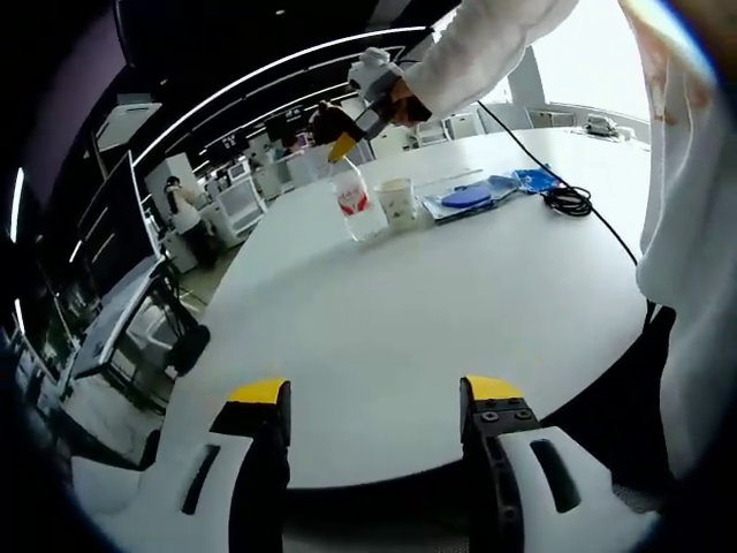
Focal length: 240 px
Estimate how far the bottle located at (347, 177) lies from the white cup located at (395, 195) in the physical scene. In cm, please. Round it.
roughly 8 centimeters
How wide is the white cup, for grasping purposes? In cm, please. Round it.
roughly 5 centimeters
